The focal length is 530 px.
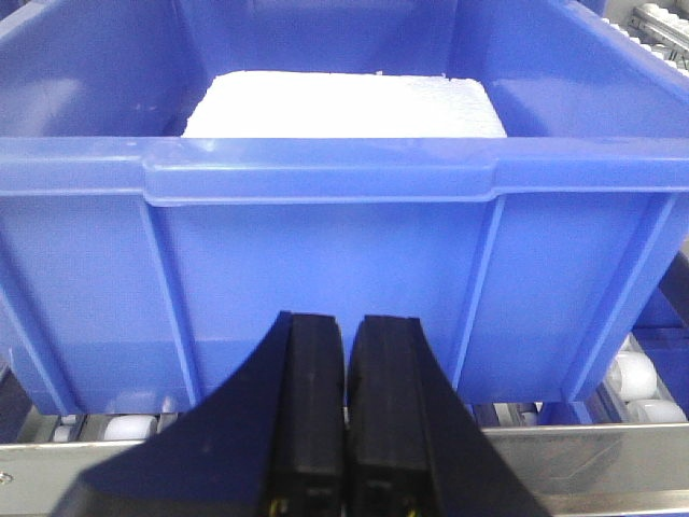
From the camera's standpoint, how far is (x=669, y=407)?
1.033 feet

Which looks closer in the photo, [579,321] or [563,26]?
[579,321]

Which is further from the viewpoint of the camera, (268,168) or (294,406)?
(268,168)

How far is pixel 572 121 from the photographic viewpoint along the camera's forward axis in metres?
0.319

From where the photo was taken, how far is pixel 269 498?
0.216ft

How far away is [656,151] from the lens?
19.2 centimetres

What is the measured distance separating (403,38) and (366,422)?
1.964 feet

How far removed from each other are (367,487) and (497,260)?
0.174m

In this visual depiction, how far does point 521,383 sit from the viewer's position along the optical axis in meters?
0.294

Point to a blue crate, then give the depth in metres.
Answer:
(322, 237), 0.218 metres

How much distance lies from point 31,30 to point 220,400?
30.9cm

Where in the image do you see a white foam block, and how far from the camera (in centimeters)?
[345, 106], 44.5 centimeters

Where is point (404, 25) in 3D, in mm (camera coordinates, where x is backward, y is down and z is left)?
(-612, -240, -83)

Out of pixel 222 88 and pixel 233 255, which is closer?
pixel 233 255

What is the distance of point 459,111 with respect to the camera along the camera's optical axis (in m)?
0.442

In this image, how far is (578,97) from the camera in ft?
1.019

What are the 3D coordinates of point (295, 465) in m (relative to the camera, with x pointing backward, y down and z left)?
(-0.075, 0.032, 0.005)

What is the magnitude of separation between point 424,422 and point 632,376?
30.3 cm

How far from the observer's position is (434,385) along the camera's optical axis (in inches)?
3.64
